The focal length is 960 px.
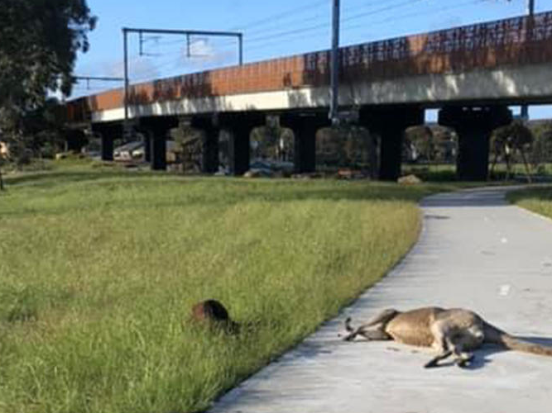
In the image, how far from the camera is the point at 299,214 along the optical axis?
78.2 ft

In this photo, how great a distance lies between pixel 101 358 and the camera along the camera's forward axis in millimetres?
7512

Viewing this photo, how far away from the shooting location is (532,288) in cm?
1209

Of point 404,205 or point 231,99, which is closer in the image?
point 404,205

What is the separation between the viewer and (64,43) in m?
44.5

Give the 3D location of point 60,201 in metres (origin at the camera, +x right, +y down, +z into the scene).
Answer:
(-8.28, -0.18, 36.78)

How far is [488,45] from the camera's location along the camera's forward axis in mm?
41527

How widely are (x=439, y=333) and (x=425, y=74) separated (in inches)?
1531

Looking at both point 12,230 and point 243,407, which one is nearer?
point 243,407

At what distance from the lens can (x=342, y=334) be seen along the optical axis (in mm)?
9074

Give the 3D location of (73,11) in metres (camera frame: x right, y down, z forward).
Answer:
(-9.95, -9.57, 46.99)

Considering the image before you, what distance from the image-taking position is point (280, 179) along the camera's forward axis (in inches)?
2073

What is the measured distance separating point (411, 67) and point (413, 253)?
106ft

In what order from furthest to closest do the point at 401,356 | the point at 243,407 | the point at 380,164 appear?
the point at 380,164 → the point at 401,356 → the point at 243,407

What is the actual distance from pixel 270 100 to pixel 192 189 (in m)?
22.0

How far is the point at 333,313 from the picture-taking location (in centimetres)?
1018

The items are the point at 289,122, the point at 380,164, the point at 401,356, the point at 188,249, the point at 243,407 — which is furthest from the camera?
the point at 289,122

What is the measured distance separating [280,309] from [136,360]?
283cm

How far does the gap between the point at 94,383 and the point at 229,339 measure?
5.50 ft

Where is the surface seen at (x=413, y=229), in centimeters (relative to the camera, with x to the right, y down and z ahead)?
(281, 47, 1984)

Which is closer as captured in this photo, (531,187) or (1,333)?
(1,333)

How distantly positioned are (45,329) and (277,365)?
320cm

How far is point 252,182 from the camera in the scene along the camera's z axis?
154 feet
